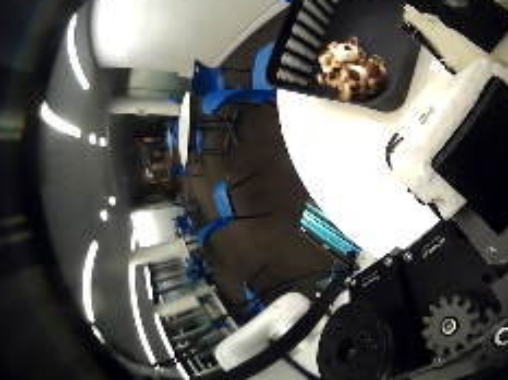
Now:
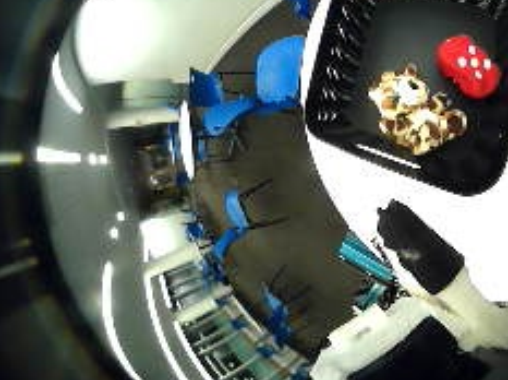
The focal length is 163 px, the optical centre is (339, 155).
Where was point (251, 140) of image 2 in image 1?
[244, 134]
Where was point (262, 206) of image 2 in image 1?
[249, 201]
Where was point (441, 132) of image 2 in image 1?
[362, 76]
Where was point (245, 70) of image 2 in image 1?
[245, 68]
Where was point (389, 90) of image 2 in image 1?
[328, 53]
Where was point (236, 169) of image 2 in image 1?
[228, 163]
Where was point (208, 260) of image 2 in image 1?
[194, 258]
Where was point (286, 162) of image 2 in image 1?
[275, 158]
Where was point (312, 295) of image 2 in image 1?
hidden
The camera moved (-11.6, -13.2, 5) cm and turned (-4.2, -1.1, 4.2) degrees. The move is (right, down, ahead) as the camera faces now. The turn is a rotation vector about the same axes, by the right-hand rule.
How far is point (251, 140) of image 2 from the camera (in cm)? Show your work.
Match in image 1: (244, 134)
Lens distortion: too large to triangulate
Depth ≈ 210.3 cm
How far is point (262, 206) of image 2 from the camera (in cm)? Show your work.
Match in image 1: (249, 201)
Lens distortion: too large to triangulate
Depth ≈ 215.1 cm
